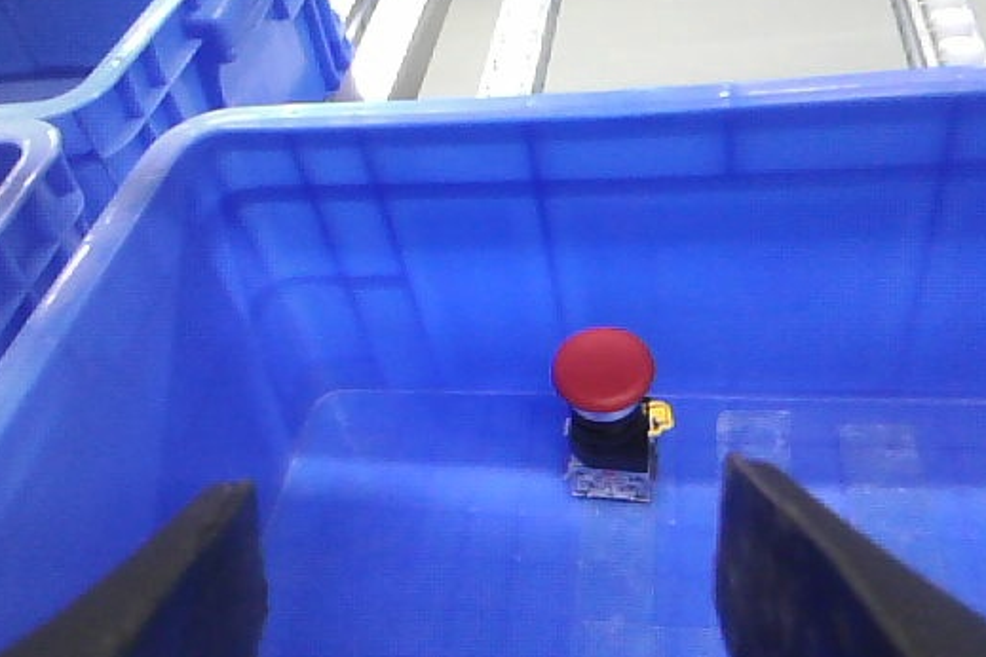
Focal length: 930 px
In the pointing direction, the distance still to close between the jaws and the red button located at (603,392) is 0.198 m.
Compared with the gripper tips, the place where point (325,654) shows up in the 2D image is lower.
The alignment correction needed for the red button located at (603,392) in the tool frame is 0.045 m right and 0.081 m down.
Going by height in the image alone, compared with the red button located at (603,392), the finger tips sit lower.
